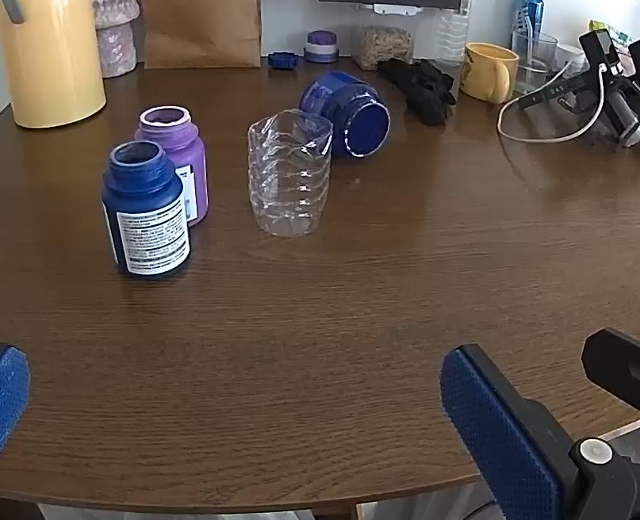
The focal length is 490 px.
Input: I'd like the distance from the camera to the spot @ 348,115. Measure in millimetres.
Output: About 489mm
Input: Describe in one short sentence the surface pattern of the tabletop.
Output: The tabletop has a fine, streaky wood-grain pattern.
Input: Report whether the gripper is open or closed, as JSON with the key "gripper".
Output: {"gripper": "open"}
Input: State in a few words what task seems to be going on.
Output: Sorting or tidying empty bottles
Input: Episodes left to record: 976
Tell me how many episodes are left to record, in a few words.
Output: 976 episodes
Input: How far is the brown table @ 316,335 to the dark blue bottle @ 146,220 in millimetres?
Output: About 146mm
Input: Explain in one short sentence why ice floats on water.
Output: Ice floats because it is less dense than liquid water.
